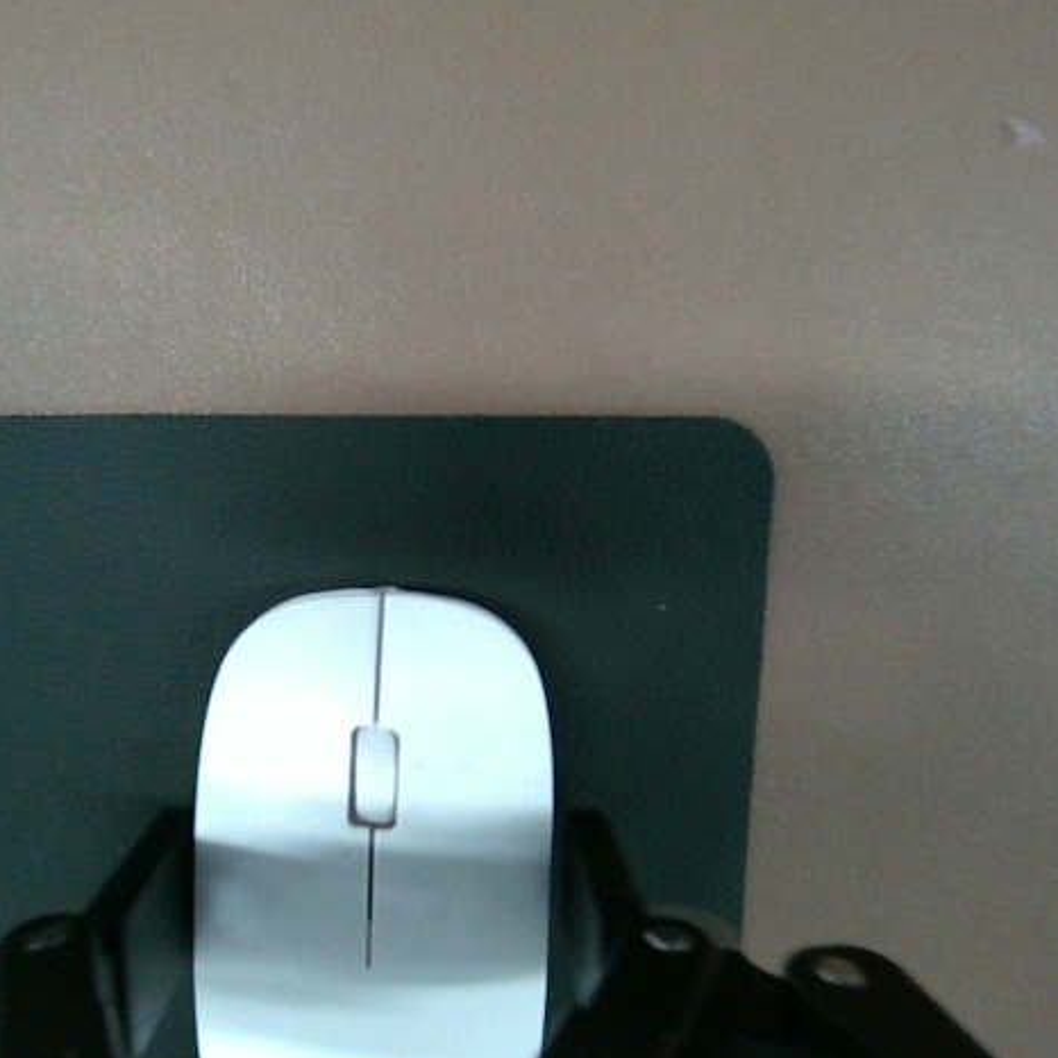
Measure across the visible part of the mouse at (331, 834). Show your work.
Real size ≈ 5.8 cm
Edges: (194, 834), (550, 834)
Size in pixels = 550 − 194 = 356 px
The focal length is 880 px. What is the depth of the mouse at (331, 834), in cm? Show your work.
Distance from the camera = focal length × real size ÷ size in pixels = 880 × 5.8 ÷ 356 = 14.3 cm
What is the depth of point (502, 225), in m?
0.14
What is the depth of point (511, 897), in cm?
14.4
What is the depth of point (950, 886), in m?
0.16
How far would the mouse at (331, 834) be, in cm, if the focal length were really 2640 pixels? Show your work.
Distance from the camera = focal length × real size ÷ size in pixels = 2640 × 5.8 ÷ 356 = 43.0 cm
